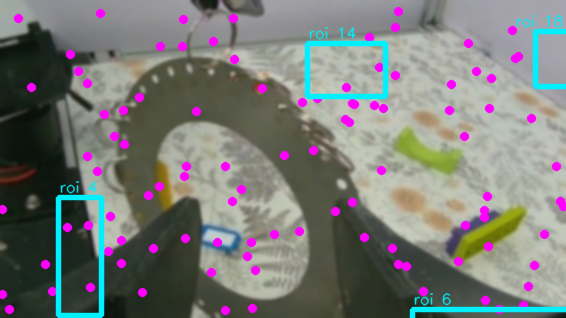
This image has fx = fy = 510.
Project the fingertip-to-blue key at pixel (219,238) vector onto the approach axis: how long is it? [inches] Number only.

6.3

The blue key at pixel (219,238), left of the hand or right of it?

left

